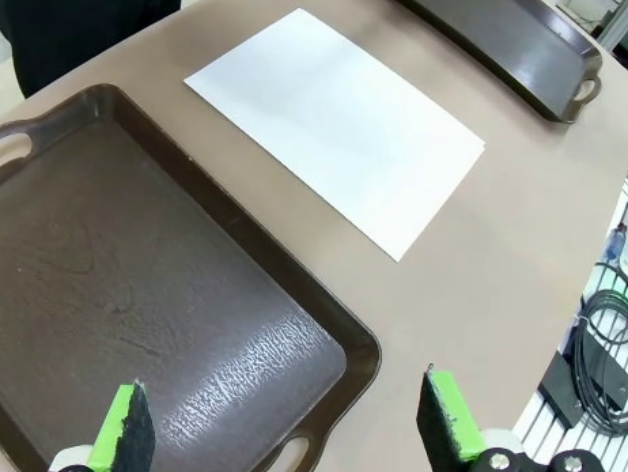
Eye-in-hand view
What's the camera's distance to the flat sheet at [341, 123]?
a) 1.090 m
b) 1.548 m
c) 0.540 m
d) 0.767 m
c
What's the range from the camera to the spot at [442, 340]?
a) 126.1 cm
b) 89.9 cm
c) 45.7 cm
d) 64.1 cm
c
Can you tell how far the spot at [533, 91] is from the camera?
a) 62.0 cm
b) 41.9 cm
a
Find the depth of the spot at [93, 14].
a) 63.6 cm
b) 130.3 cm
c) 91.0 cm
a
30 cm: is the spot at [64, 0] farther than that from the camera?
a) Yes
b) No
a
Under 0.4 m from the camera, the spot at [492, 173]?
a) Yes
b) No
b
